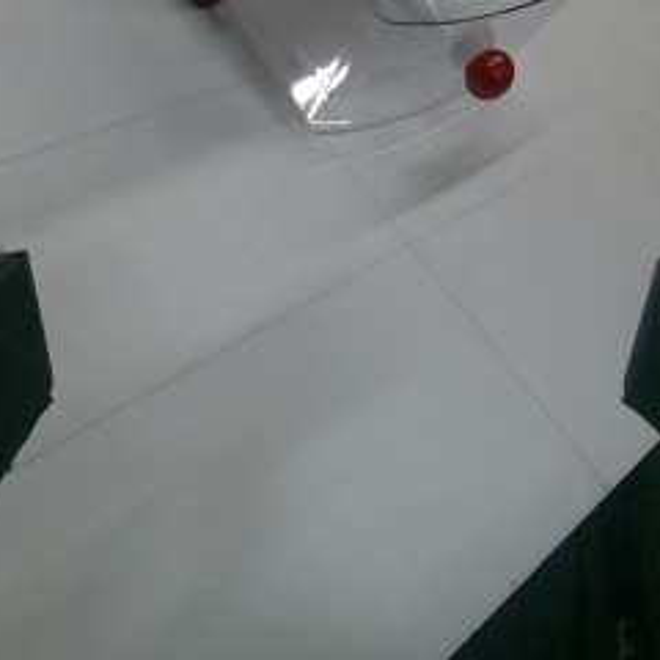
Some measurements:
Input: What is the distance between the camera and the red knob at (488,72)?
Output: roughly 20.8 centimeters
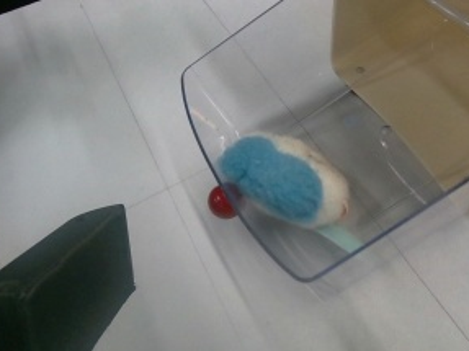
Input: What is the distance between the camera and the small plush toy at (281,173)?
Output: roughly 15.1 centimeters
